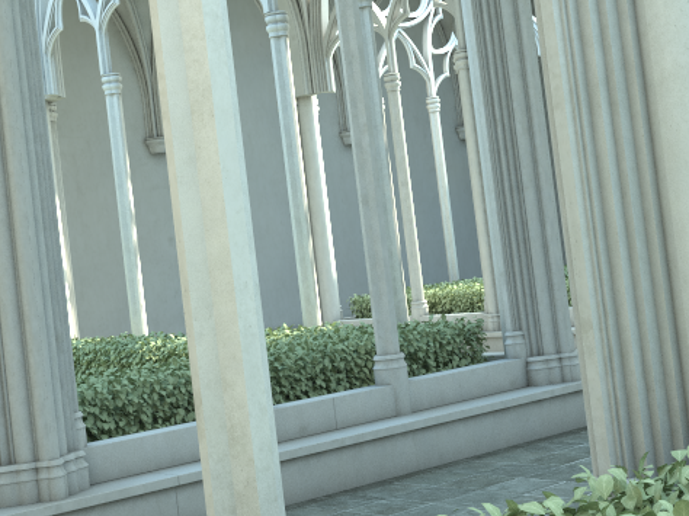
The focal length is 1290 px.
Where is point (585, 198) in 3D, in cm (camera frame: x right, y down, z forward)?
(72, -18, 392)

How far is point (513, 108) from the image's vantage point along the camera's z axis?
10412 mm

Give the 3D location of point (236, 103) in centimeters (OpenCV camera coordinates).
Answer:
(-26, -38, 312)

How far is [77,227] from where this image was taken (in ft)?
72.4

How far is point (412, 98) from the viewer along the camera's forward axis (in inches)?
1080

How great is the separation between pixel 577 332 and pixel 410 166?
23.0 m

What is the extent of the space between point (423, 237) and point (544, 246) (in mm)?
16908

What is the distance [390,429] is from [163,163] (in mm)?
15063

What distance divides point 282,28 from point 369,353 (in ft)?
13.9

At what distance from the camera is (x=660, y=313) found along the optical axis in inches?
155

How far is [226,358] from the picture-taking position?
3005mm

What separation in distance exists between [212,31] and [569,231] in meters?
1.44

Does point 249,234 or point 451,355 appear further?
point 451,355

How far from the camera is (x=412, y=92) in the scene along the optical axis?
2744cm

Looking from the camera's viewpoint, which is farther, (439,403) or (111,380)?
(439,403)

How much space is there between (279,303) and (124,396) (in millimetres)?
16305

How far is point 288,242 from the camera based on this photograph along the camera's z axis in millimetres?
25005

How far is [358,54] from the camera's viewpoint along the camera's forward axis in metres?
9.49

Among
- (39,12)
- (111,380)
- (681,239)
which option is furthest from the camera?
(39,12)

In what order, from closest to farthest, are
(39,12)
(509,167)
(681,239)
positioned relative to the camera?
1. (681,239)
2. (509,167)
3. (39,12)

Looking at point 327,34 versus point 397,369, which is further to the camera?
point 327,34

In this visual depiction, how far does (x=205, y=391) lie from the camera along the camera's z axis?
300 cm

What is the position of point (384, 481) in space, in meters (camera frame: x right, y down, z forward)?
(0.27, 1.52, 8.87)
